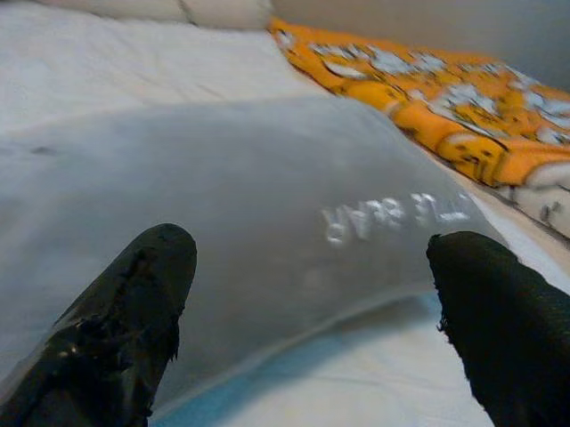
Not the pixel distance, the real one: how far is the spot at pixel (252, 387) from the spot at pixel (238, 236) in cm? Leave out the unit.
13

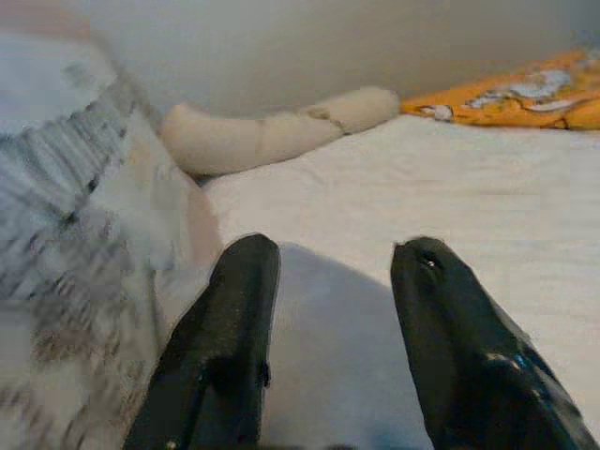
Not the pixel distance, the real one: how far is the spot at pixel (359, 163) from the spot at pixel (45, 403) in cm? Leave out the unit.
83

